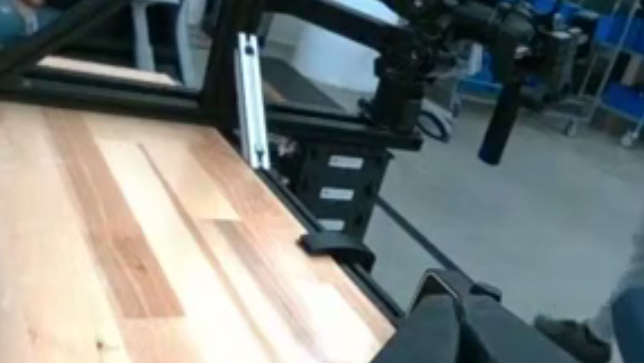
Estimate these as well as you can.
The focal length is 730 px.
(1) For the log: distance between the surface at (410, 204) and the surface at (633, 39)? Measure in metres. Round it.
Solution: I get 2.79 meters.
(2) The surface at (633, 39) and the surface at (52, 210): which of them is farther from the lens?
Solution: That's the surface at (633, 39).
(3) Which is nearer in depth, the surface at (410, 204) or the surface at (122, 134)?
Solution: It's the surface at (122, 134).
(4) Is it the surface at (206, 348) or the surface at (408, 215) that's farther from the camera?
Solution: That would be the surface at (408, 215).
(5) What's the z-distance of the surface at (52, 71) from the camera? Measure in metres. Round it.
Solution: Depth: 0.77 meters.
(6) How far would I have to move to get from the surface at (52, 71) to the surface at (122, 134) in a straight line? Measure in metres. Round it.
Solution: About 0.11 meters.
